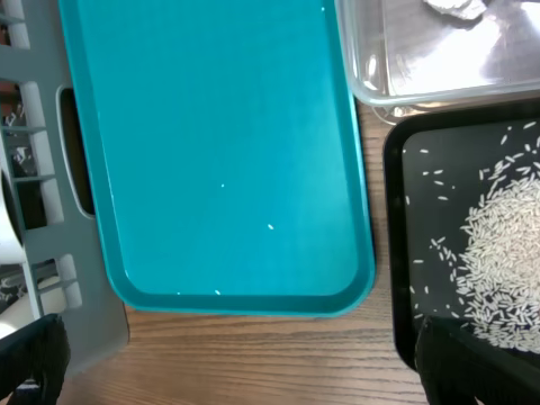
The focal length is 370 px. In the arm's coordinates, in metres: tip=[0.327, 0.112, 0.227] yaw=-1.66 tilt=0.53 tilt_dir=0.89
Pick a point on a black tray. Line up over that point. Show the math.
Black tray: at (460, 138)
Spot straight below the gripper: (361, 210)
Error right in the picture ≈ 0.065 m
Error up in the picture ≈ 0.056 m
Picture right, in the arm's axes = (cos(yaw), sin(yaw)) = (cos(-1.66), sin(-1.66)) = (-0.089, -0.996)
Picture up, in the arm's axes = (-sin(yaw), cos(yaw)) = (0.996, -0.089)
Move = error right · picture right + error up · picture up = 0.065 · (-0.089, -0.996) + 0.056 · (0.996, -0.089) = (0.050, -0.070) m
Target = tip + move = (0.327, 0.112) + (0.050, -0.070) = (0.377, 0.042) m
Distance to move = √(0.050² + (-0.070)²) = 0.086 m
Lined up before the move (within 0.02 m)? 0.086 ≥ 0.02, so no
